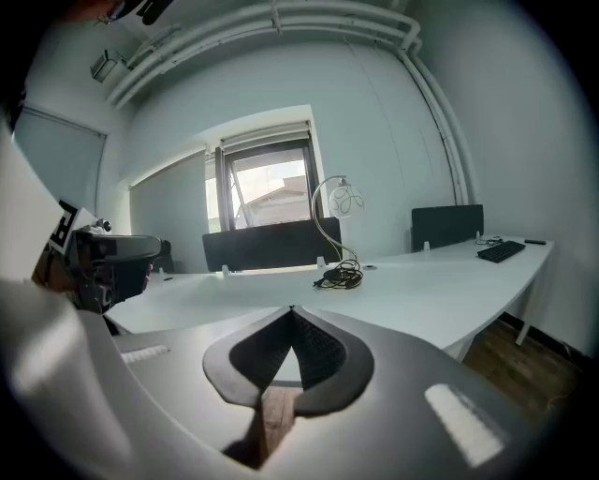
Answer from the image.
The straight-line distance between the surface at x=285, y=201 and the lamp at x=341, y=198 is 0.698 m.
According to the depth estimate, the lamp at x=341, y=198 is 0.461 m from the camera.
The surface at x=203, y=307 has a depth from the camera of 0.397 m.
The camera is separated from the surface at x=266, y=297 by 0.460 m.
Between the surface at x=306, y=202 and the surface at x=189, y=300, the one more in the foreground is the surface at x=189, y=300.
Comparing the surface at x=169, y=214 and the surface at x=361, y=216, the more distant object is the surface at x=169, y=214.
